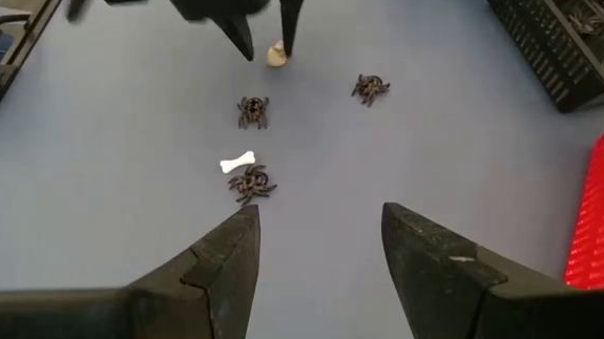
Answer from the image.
Operator: Looking across the image horizontally, which side of the white bone located at [229, 164] are the gripper fingers on?
Robot: Right
Operator: Is the robot hand farther left than the small black plastic spider located at [250, 183]? Return a boolean.
Robot: False
